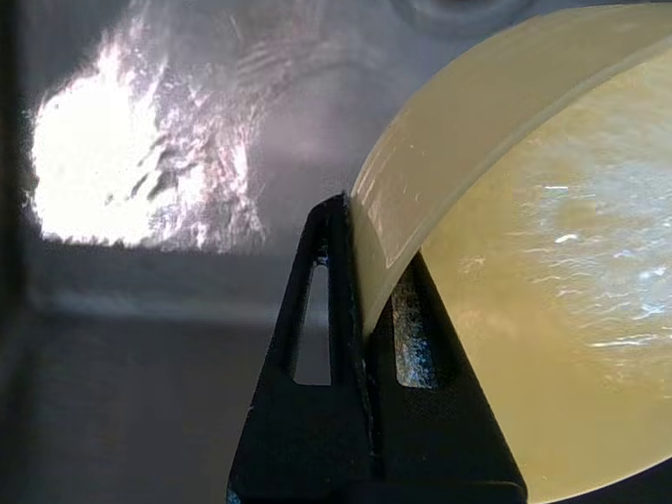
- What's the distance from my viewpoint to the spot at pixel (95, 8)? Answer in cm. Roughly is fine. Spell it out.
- twenty-nine centimetres
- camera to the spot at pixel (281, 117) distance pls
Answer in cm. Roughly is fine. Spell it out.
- thirty-four centimetres
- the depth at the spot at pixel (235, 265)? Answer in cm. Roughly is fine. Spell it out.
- thirty-eight centimetres
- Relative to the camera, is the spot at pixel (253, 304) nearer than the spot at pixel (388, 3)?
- no
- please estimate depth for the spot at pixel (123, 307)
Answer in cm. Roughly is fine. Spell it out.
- thirty-six centimetres
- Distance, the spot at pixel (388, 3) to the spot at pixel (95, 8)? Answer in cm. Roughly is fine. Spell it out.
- seventeen centimetres
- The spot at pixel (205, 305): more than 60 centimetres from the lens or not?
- no
